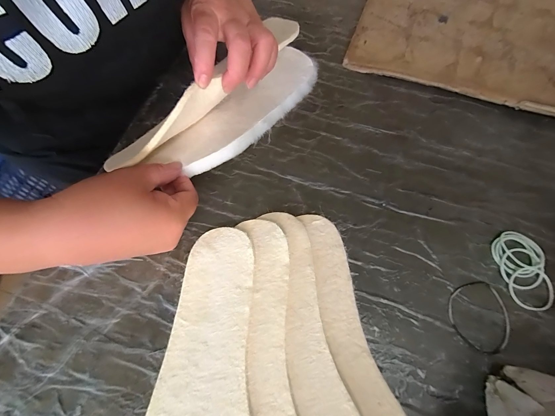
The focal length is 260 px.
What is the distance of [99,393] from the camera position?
0.677 ft

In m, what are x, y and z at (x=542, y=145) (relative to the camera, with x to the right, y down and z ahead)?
(0.345, -0.081, 0.337)

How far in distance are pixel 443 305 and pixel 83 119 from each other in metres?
0.464

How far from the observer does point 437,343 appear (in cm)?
23.3

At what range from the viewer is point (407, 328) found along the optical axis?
23.8cm

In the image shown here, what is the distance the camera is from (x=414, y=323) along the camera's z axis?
0.240 meters

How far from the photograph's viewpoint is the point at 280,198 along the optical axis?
28.6 centimetres

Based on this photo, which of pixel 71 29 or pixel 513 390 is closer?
pixel 71 29

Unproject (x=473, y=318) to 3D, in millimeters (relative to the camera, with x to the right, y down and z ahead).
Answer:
(184, 104, 243)

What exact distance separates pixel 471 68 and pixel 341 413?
1.441 ft

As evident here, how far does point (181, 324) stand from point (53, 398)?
0.349ft

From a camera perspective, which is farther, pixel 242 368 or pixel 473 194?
pixel 473 194

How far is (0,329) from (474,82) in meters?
0.573

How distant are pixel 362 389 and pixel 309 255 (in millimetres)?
114

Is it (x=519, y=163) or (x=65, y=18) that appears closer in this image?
(x=65, y=18)

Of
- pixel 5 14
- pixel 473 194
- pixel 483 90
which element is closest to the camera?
pixel 5 14

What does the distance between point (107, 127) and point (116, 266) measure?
0.229 metres

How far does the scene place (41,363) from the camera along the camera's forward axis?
212mm

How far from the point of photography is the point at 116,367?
21.5 cm

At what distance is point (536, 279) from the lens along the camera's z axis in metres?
0.258

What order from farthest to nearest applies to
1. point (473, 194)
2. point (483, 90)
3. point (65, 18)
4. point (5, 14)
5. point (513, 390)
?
point (483, 90)
point (473, 194)
point (513, 390)
point (65, 18)
point (5, 14)

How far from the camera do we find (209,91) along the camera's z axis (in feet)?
0.841

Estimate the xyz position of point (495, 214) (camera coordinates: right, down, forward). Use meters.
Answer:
(0.243, 0.007, 0.290)
